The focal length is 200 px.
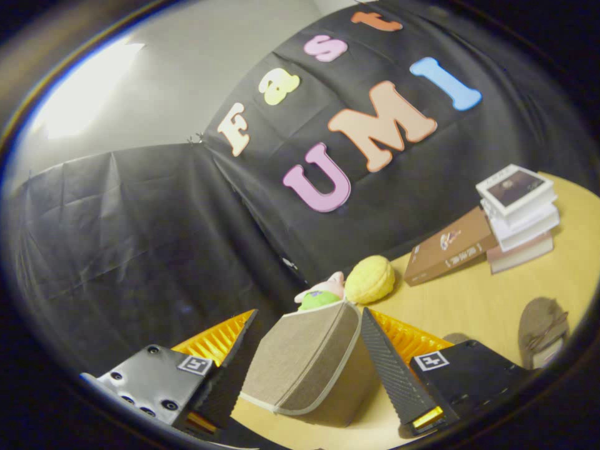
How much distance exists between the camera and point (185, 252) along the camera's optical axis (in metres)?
0.79

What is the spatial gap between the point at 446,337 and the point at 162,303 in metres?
0.86

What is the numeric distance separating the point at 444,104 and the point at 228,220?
1200 millimetres

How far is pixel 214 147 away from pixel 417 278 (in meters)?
1.49

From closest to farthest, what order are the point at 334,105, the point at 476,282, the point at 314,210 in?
the point at 476,282, the point at 334,105, the point at 314,210

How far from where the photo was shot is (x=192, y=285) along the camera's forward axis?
72.1cm

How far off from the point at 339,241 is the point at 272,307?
494mm

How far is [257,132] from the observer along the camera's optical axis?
1.05m

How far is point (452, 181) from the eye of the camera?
61.7 centimetres

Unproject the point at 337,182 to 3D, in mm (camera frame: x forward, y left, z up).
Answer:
(907, -167, 225)

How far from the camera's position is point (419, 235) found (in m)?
0.77

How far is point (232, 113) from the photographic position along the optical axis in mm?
1105

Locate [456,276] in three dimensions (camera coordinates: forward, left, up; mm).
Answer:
(375, -376, -140)

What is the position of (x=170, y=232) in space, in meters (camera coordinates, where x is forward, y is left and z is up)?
(0.803, 0.589, -0.031)

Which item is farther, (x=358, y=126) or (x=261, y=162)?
(x=261, y=162)

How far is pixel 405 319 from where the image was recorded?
0.39 m

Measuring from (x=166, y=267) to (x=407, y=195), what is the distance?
1037mm

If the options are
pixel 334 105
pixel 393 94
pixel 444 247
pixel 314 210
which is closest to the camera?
pixel 444 247

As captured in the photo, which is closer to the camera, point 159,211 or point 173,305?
point 173,305

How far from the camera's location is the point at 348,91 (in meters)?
0.69

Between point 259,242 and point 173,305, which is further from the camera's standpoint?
point 259,242

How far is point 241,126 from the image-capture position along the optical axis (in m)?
1.10

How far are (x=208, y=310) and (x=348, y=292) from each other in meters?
0.55
